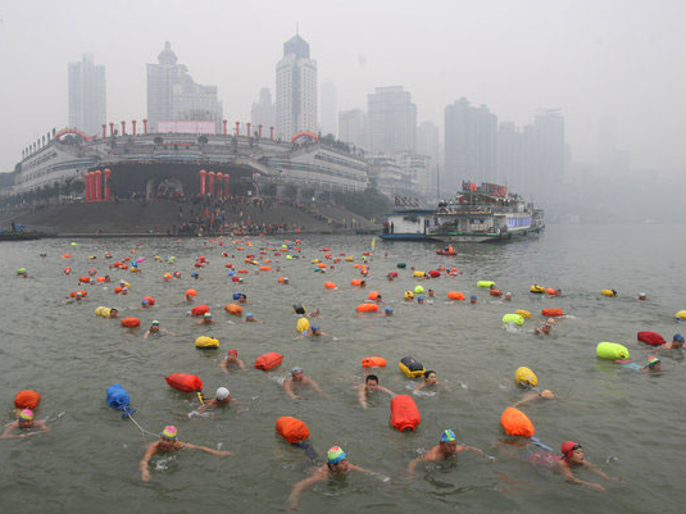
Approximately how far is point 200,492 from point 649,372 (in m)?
14.0

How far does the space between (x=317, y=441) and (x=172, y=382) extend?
493cm

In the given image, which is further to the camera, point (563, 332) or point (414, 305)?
point (414, 305)

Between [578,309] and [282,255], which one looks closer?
[578,309]

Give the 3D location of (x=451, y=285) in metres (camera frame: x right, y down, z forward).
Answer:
(7.34, 1.91, 31.98)

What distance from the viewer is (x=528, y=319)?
22095mm

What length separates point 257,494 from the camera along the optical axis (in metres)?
8.58

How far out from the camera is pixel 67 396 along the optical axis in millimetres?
12542

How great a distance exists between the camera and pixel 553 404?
1263cm

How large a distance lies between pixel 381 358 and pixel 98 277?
84.8 ft

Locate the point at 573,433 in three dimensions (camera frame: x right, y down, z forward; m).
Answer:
(5.31, 4.08, 11.01)

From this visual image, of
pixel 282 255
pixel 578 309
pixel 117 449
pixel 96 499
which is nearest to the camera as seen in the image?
pixel 96 499

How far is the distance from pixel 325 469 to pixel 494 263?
3959cm

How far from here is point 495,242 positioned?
73.4m

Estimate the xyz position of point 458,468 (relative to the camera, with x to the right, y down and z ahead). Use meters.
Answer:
(2.31, 4.25, 9.52)

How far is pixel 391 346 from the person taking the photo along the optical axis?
57.5ft

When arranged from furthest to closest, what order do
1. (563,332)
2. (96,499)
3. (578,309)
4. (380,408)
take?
(578,309), (563,332), (380,408), (96,499)

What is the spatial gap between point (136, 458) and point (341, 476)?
14.1 ft

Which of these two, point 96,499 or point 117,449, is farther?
point 117,449

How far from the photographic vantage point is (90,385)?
13.4 m

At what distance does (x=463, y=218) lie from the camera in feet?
241

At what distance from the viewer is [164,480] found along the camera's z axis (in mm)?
8965

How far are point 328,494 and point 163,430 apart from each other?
437 centimetres
